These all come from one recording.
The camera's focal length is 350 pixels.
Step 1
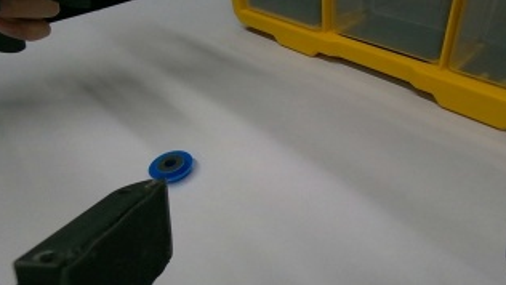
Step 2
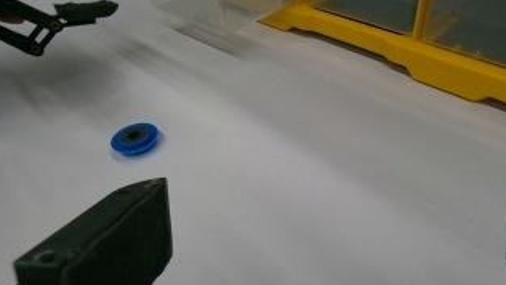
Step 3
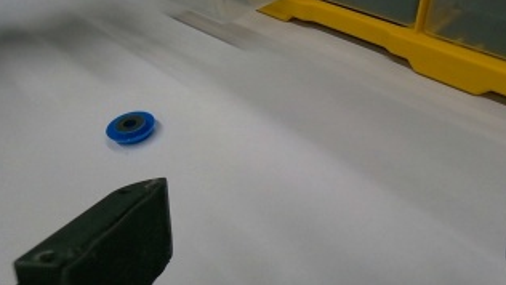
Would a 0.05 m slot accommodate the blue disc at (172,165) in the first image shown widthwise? yes
